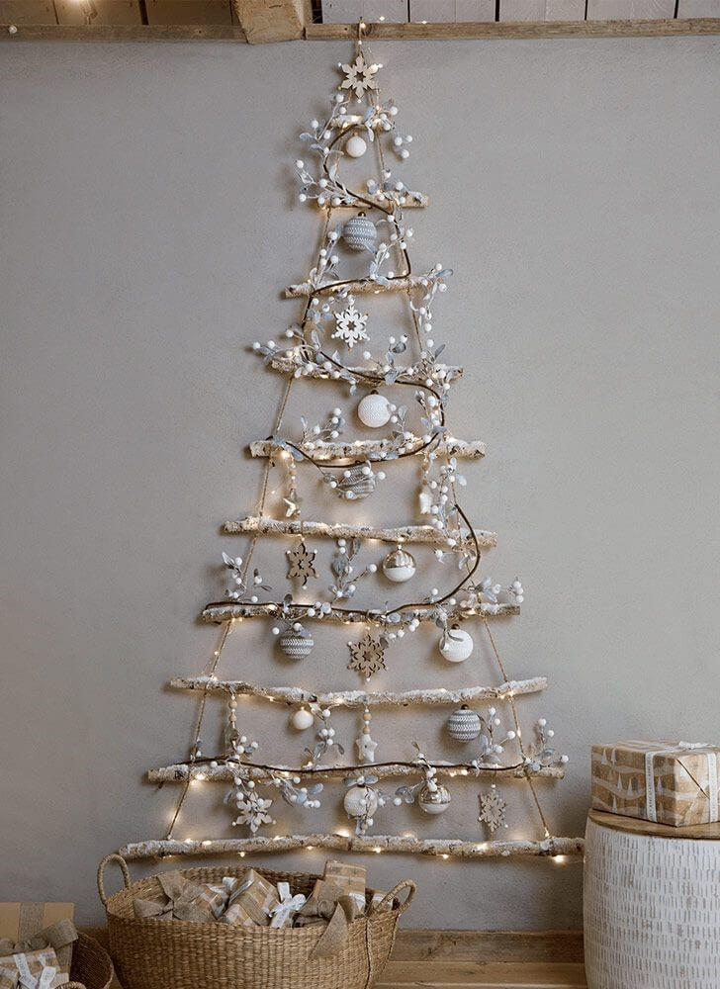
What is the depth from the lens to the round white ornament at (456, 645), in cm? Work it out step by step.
Edge pixels: (456, 627), (456, 664)
Real size across the view ≈ 10.1 cm
Apparent size = 664 - 627 = 37 px
Focal length ≈ 930 px
Depth = focal length * real size / apparent size = 930 * 10.1 / 37 = 253.9 cm
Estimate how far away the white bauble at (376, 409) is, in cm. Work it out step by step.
Edge pixels: (374, 392), (374, 429)
Real size across the view ≈ 10.6 cm
Apparent size = 429 - 392 = 37 px
Depth = focal length * real size / apparent size = 930 * 10.6 / 37 = 266.4 cm
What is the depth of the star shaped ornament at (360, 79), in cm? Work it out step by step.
Edge pixels: (360, 52), (360, 98)
Real size across the view ≈ 13.7 cm
Apparent size = 98 - 52 = 46 px
Depth = focal length * real size / apparent size = 930 * 13.7 / 46 = 277.0 cm
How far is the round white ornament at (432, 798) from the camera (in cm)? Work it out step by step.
Edge pixels: (417, 801), (450, 801)
Real size across the view ≈ 9.1 cm
Apparent size = 450 - 417 = 33 px
Depth = focal length * real size / apparent size = 930 * 9.1 / 33 = 256.5 cm
